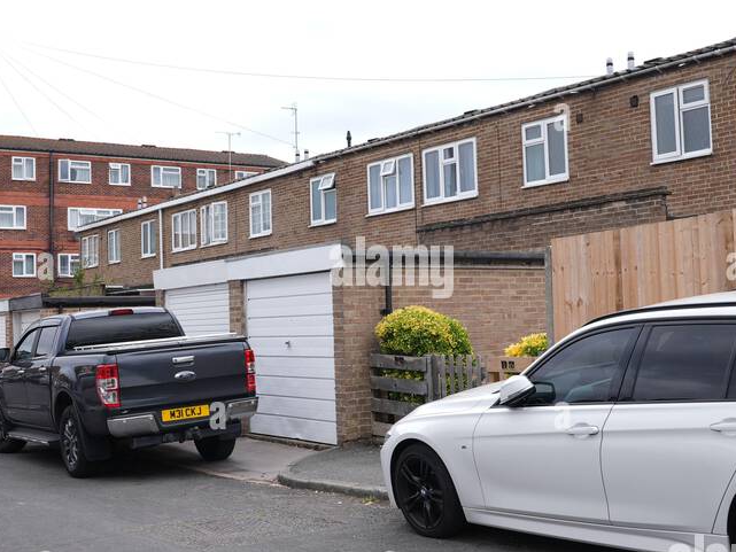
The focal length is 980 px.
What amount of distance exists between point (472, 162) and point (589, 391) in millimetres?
17405

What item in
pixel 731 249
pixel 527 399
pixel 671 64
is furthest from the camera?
pixel 671 64

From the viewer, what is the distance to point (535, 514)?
630 centimetres

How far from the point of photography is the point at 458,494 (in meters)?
6.93

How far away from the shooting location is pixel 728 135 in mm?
17609

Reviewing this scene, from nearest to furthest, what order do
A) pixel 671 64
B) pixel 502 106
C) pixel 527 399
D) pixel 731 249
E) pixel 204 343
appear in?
pixel 527 399
pixel 731 249
pixel 204 343
pixel 671 64
pixel 502 106

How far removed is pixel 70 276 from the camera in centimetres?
5488

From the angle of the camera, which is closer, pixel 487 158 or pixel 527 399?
pixel 527 399

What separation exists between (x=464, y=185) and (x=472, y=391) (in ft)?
54.1

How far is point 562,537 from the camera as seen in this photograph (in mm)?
6190

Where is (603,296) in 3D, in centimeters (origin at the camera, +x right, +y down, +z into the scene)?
(243, 22, 1009)

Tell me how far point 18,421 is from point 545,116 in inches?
513

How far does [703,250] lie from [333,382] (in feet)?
16.4

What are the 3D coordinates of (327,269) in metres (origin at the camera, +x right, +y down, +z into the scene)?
(-0.50, -0.08, 12.30)

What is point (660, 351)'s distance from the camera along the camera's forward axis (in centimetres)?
587

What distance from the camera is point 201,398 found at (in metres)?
11.1

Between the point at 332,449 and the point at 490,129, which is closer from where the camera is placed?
the point at 332,449

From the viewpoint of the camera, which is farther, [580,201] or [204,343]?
[580,201]

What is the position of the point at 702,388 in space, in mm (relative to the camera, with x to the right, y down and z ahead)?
(1900, 640, 5526)

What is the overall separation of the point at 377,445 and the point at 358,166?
15.8 m

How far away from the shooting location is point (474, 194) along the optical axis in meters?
23.0

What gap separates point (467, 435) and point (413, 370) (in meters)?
4.95

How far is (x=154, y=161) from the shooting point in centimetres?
5914
